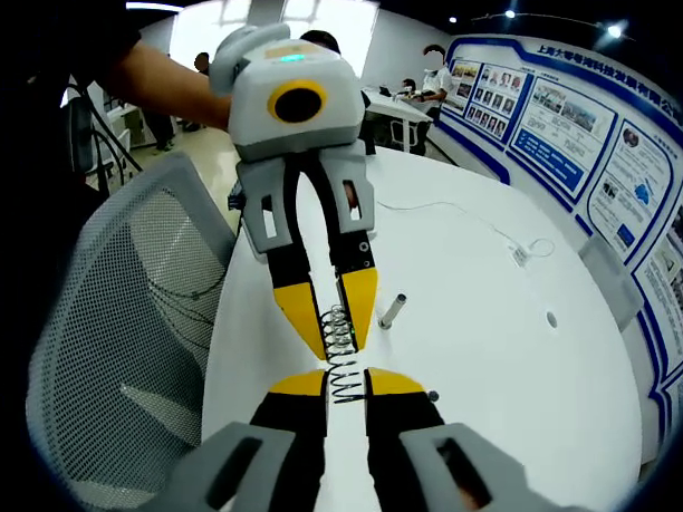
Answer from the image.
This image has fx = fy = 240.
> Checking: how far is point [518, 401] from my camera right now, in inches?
8.4 inches
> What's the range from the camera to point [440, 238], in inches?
17.2 inches
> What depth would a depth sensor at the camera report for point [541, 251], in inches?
20.4 inches
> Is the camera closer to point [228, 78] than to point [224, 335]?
Yep
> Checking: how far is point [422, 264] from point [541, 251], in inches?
19.2 inches
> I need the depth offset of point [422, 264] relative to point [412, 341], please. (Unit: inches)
4.0 inches
